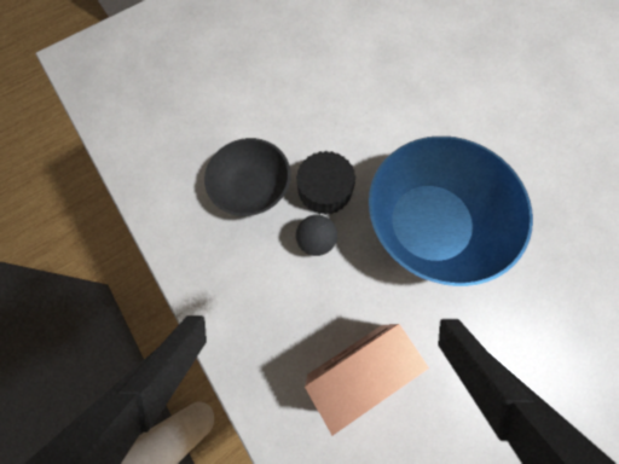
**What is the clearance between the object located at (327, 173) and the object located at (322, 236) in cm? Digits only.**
0.9

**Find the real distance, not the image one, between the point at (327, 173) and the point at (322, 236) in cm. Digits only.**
6.6

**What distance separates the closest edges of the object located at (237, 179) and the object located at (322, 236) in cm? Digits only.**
2.8

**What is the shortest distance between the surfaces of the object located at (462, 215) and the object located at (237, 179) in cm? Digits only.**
7.8

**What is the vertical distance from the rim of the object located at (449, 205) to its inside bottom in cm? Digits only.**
4.3

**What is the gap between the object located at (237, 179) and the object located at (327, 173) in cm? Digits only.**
0.5

